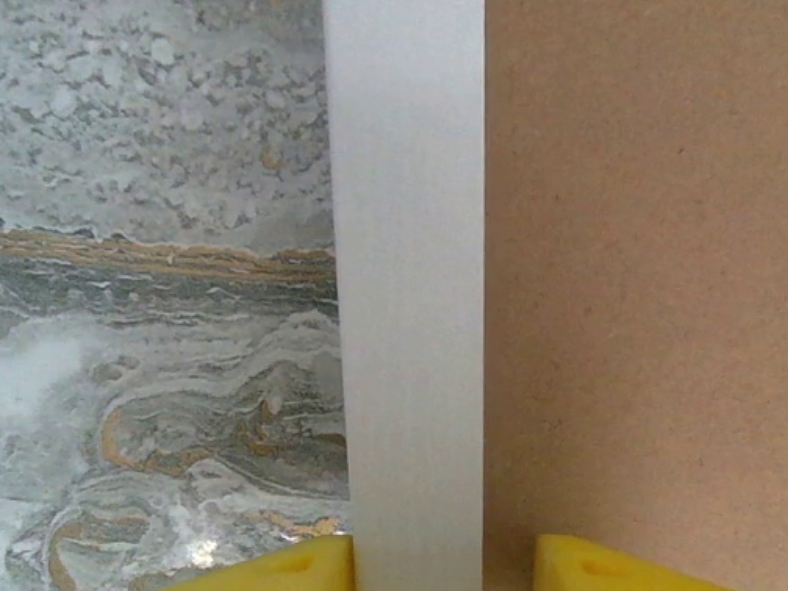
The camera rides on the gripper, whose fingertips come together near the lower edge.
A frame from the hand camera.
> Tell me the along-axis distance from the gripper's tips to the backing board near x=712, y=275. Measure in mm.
24 millimeters ahead.
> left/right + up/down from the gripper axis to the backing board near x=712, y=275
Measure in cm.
Shift 4.2 centimeters right and 3.9 centimeters up.
